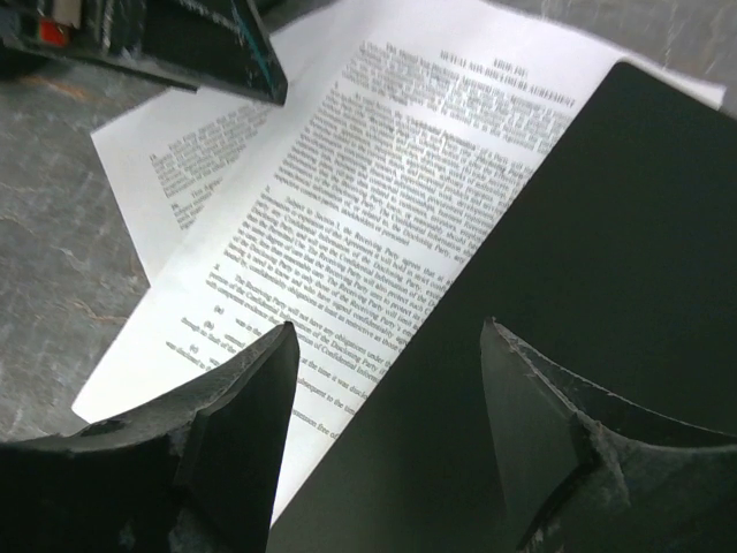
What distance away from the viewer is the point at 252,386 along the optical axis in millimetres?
102

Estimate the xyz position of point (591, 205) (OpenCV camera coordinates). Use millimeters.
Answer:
(107, -34, 232)

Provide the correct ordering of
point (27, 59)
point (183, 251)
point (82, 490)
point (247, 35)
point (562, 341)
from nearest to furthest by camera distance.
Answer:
point (82, 490) < point (247, 35) < point (562, 341) < point (183, 251) < point (27, 59)

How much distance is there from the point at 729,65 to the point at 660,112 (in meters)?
0.047

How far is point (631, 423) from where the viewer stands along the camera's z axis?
0.241ft

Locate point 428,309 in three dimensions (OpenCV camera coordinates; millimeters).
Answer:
(28, 15, 230)

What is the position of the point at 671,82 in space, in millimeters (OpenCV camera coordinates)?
(155, -99, 246)

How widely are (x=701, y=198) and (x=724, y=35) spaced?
9.7 centimetres

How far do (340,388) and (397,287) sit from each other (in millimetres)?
54

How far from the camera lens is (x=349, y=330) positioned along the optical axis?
9.19 inches

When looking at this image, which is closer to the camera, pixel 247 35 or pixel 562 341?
pixel 247 35

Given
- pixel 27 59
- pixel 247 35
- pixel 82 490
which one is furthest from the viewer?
pixel 27 59

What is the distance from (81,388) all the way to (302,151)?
0.524ft

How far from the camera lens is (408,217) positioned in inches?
9.65

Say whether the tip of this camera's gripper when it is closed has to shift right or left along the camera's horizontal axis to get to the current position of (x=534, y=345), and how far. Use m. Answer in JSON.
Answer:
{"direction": "right", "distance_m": 0.068}

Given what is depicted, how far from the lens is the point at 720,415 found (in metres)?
0.199

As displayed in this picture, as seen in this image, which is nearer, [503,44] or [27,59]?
[503,44]

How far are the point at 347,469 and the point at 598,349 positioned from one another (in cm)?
12.2

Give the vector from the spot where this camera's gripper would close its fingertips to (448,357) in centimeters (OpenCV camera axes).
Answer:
(3.0, 1.9, 7.3)

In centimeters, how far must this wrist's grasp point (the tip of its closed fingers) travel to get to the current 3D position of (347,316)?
8.8

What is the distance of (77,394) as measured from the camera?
0.245 meters

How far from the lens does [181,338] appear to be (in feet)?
0.804

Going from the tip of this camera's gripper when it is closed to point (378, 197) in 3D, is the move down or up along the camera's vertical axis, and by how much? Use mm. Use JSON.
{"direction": "up", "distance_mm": 57}

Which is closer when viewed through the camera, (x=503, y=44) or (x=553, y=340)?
(x=553, y=340)

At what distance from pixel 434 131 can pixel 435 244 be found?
62 millimetres

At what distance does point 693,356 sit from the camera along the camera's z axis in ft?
0.679

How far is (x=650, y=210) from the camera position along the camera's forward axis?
227 mm
